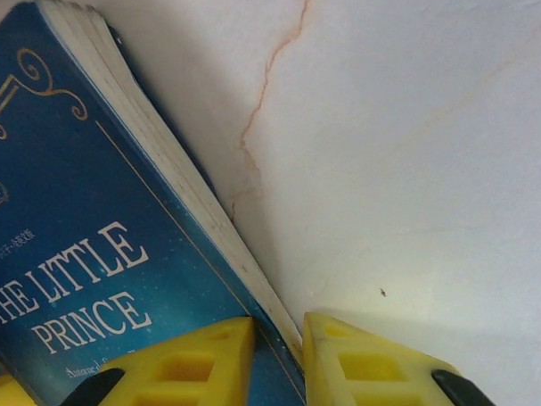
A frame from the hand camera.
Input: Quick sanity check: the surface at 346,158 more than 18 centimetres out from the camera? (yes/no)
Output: No.
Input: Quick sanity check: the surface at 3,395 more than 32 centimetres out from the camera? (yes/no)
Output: No.
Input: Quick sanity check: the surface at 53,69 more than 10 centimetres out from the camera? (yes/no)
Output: No.
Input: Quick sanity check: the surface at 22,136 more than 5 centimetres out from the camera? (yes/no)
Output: Yes.
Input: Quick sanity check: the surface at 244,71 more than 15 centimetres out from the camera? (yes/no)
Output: No.
